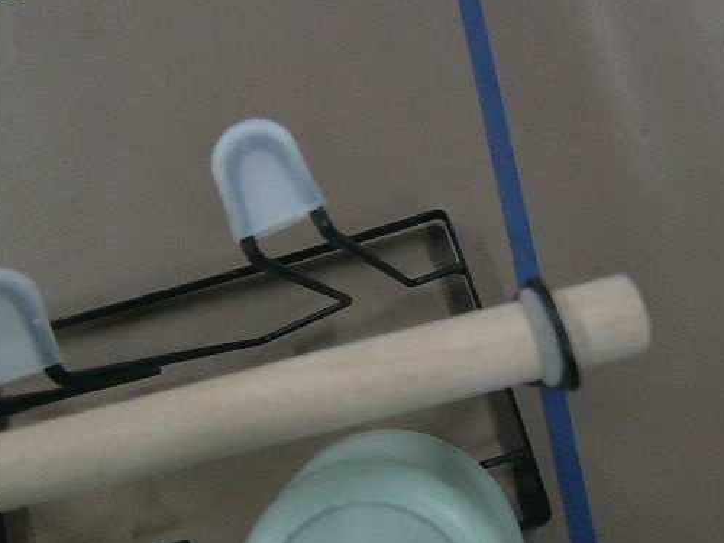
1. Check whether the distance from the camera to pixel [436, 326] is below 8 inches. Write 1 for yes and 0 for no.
1
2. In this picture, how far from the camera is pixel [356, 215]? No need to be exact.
Roughly 12 inches
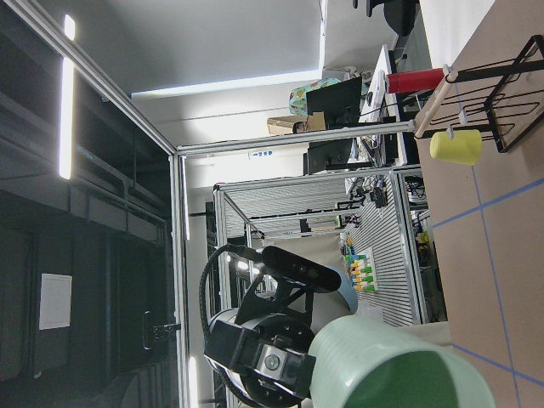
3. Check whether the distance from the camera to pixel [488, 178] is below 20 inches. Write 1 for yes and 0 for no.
0
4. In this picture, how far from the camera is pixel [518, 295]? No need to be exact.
Roughly 34 inches
